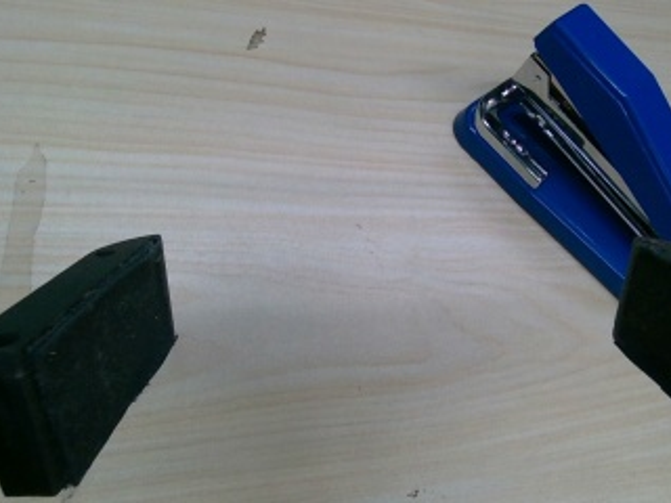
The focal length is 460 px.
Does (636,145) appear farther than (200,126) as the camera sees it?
No

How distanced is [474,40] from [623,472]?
214 millimetres

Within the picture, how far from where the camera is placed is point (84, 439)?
69mm

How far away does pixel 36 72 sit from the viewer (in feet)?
0.622

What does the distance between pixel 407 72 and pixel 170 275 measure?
0.484 ft

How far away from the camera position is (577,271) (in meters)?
0.197

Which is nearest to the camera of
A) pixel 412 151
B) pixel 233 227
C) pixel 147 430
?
pixel 147 430

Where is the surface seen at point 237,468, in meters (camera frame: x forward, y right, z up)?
(0.149, -0.031, -0.070)

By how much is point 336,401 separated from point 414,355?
0.034m

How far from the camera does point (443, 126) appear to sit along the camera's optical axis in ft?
0.706

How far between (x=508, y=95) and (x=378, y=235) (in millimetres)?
90

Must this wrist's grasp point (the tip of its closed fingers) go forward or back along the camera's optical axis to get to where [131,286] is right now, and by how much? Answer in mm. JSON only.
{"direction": "back", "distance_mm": 31}

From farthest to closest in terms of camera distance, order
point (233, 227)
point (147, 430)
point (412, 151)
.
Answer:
point (412, 151), point (233, 227), point (147, 430)

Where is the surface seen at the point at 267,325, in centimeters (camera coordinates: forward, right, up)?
(16.7, -2.4, -2.7)

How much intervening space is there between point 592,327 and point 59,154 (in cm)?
22.6

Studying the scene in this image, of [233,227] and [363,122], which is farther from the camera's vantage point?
[363,122]

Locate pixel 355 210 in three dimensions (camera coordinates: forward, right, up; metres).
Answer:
(0.191, 0.009, 0.017)

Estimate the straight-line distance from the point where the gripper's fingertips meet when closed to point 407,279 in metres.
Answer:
0.074

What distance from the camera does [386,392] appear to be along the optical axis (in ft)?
0.541

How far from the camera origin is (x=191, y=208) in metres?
0.179

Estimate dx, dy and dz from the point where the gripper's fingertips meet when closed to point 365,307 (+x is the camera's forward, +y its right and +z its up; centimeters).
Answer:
(6.5, -0.5, -1.9)

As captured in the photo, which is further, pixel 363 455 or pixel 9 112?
pixel 9 112

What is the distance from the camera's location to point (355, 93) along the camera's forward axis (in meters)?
0.214

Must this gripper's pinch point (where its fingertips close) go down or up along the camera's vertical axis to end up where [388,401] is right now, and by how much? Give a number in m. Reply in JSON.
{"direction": "down", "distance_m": 0.052}

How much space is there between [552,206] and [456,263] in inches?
2.07

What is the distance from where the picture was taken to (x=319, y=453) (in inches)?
6.06

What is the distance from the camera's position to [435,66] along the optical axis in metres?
0.228
